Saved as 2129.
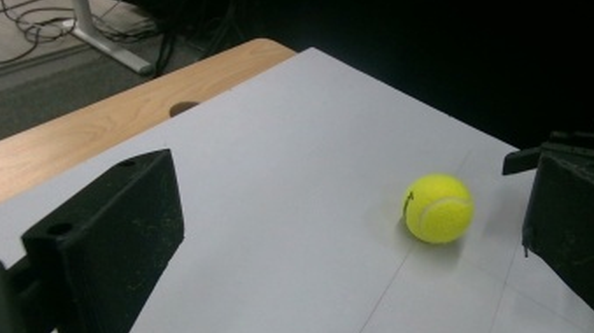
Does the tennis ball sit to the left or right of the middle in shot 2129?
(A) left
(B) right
B
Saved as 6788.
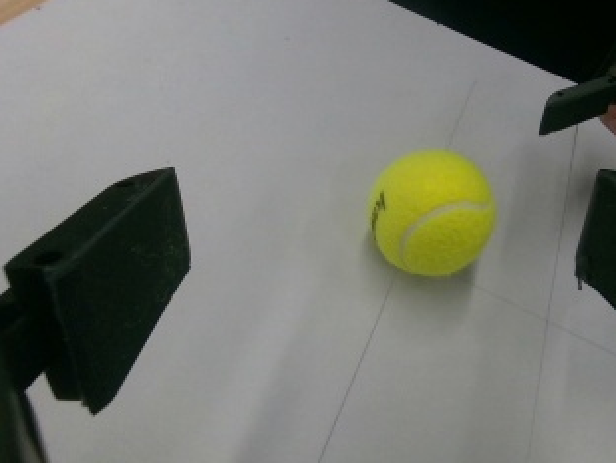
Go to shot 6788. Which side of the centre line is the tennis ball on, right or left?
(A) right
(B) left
A
